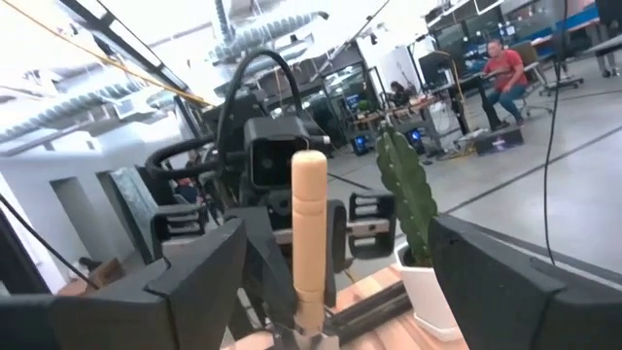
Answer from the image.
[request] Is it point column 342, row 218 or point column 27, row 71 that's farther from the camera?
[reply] point column 27, row 71
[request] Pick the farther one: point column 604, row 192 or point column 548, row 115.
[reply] point column 548, row 115
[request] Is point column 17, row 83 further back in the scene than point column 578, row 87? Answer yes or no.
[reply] no
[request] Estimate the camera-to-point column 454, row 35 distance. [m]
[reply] approximately 5.49 meters
